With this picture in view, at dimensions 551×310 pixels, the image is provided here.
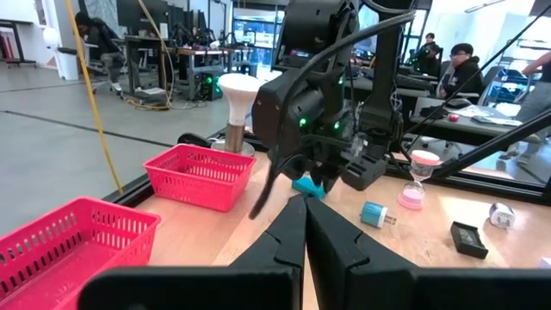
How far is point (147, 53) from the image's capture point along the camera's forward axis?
384.9 centimetres

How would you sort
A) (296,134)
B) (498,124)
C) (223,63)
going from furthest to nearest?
1. (223,63)
2. (498,124)
3. (296,134)

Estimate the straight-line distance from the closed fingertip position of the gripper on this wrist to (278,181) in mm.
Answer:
431

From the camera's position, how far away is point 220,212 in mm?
424

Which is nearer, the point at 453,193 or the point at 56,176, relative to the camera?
the point at 453,193

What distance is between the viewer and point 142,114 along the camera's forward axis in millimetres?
3658

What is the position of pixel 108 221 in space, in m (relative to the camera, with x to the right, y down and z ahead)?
(-0.196, 0.074, 0.321)

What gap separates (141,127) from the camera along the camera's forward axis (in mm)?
3207

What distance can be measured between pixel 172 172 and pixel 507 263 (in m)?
0.489

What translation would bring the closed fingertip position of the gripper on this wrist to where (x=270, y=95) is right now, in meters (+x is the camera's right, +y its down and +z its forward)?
(-0.017, -0.079, 0.157)

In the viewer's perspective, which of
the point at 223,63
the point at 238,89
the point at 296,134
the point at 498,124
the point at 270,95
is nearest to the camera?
the point at 270,95

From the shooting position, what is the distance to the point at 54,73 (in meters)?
5.310

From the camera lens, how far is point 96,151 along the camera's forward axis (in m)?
2.502

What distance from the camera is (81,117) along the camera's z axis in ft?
10.736

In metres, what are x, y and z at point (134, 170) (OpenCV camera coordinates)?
(-1.161, 0.098, 2.257)

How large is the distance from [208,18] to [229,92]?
3.998 meters

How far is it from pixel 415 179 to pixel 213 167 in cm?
36.3

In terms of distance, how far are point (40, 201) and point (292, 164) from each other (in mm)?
2100

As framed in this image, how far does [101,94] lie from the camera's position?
430.5 centimetres

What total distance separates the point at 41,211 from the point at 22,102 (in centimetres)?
282.0

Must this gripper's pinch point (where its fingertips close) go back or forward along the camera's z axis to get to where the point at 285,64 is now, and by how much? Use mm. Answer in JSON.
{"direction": "forward", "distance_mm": 199}

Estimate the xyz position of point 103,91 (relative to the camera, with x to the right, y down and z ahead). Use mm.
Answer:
(-2767, -1055, 4402)

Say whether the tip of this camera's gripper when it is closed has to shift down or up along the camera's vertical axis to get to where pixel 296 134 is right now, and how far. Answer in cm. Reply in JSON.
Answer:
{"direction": "up", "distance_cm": 4.3}

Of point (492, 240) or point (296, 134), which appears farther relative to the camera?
point (492, 240)

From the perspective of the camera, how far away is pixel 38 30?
4.779 meters

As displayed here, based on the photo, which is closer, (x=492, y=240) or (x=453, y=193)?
(x=492, y=240)
